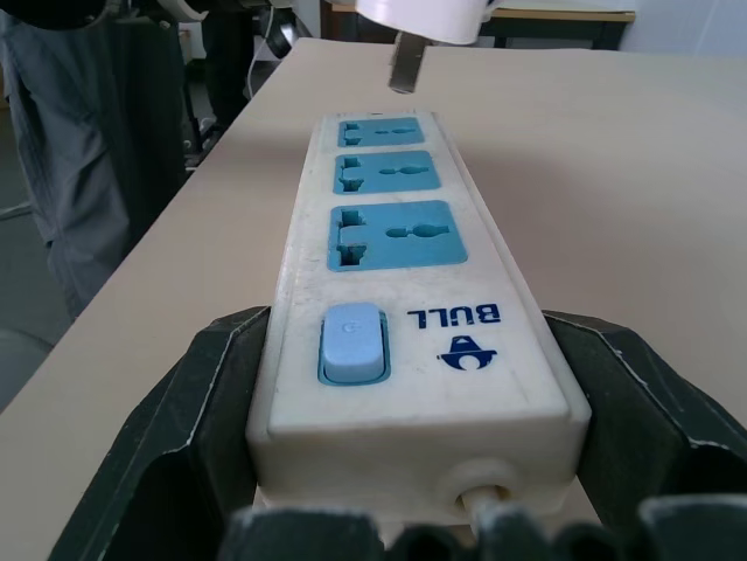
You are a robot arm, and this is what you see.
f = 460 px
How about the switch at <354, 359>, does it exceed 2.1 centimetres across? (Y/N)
N
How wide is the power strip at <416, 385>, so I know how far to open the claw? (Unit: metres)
0.055 metres wide.
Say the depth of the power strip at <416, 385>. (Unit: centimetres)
7.6 centimetres.
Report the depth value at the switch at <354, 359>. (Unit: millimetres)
I'd estimate 76 millimetres.
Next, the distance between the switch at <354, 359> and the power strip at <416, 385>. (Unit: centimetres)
About 1.1 centimetres apart.
